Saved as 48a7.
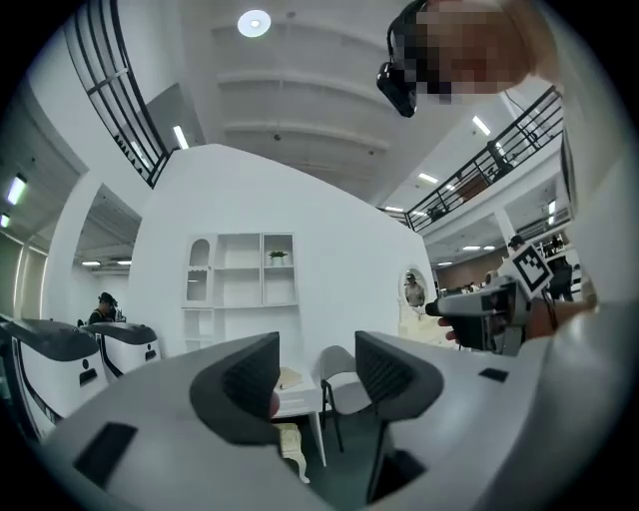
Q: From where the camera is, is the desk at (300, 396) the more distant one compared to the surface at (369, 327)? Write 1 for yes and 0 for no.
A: 0
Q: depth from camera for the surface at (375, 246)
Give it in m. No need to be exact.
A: 1.9
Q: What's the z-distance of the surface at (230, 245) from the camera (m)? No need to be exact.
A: 1.5
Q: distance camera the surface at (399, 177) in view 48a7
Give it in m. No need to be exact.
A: 4.6
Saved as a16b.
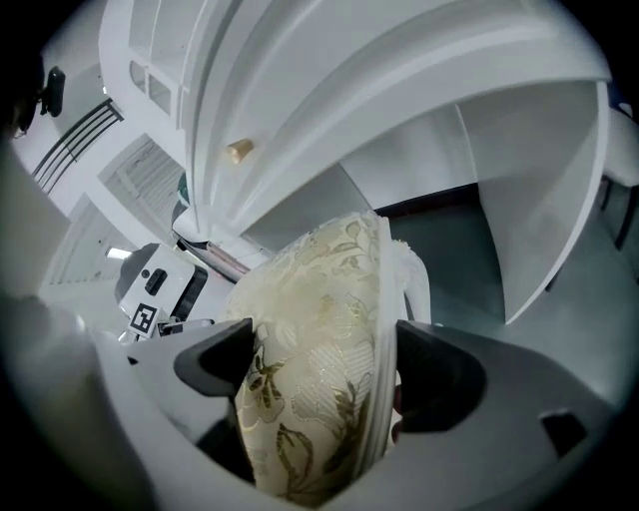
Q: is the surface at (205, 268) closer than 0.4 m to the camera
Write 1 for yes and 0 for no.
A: 0
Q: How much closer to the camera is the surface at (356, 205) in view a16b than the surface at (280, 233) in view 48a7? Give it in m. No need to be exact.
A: 0.6
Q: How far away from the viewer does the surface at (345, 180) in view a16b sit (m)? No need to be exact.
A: 0.8
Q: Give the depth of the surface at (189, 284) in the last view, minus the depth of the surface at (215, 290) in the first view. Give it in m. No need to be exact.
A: -0.4
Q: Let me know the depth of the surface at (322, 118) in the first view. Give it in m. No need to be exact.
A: 3.7
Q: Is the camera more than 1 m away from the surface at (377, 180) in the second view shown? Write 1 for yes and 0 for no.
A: 0
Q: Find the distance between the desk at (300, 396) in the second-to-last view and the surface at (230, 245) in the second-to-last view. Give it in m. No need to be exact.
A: 1.4
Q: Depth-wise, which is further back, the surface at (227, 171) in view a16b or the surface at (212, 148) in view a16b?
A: surface at (227, 171) in view a16b
